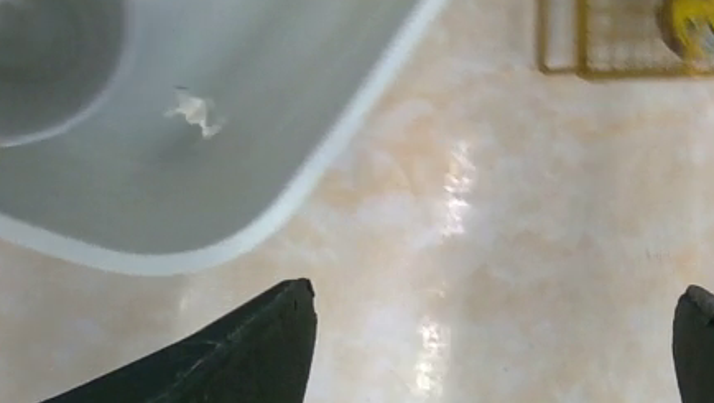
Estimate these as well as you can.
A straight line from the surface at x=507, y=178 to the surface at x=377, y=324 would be 10.6 centimetres long.
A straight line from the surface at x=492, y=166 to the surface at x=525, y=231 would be 4.3 centimetres long.
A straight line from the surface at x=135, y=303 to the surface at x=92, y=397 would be 26.3 centimetres long.
